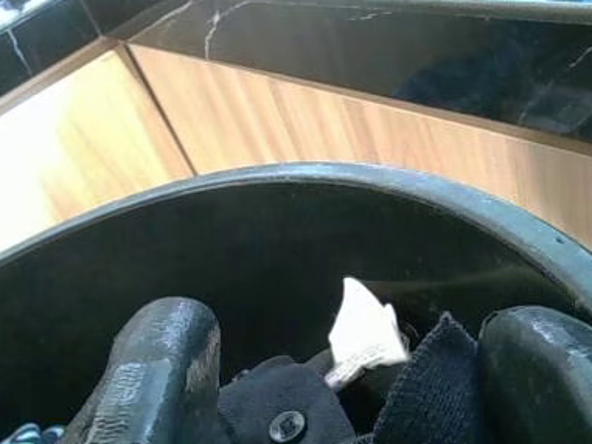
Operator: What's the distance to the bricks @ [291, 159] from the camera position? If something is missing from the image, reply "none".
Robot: none
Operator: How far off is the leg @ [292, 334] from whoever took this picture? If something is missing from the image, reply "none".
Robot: none
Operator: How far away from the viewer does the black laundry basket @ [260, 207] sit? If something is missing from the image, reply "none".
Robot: The black laundry basket @ [260, 207] sits about 21.0 cm away.
